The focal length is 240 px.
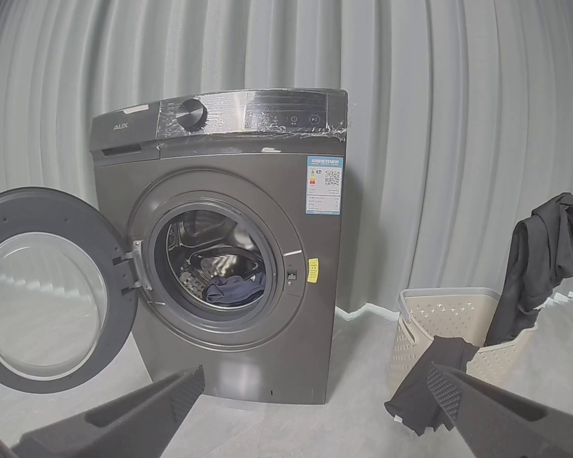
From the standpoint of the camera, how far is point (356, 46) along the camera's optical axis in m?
0.834

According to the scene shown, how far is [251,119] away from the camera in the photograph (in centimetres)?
42.5

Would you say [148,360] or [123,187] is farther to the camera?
[148,360]

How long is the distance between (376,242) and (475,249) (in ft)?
1.713

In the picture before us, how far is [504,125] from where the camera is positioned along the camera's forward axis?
0.836 m

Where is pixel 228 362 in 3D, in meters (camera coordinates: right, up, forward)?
(-0.168, -0.366, 0.591)

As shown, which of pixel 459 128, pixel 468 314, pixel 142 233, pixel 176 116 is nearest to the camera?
pixel 176 116

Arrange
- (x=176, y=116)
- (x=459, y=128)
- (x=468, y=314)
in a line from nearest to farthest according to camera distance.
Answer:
1. (x=176, y=116)
2. (x=468, y=314)
3. (x=459, y=128)

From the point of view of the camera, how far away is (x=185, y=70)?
89.5 cm

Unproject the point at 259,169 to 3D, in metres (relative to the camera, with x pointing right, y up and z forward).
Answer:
(-0.053, 0.116, 0.454)

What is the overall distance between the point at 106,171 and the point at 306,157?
469 millimetres

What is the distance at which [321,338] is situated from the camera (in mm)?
539

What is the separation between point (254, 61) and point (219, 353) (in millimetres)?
1083

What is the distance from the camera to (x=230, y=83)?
0.904 metres

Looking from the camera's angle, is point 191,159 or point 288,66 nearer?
point 191,159

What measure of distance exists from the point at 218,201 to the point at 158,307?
1.138 feet

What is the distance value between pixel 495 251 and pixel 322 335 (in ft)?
3.663

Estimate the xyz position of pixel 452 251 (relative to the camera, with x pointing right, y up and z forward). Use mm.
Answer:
(834, -102, 1024)

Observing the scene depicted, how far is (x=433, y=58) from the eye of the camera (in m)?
0.789

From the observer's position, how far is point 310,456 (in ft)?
1.501

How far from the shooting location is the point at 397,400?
0.460 meters

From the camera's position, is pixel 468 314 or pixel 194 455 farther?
pixel 468 314

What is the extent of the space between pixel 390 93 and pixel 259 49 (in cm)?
58.7
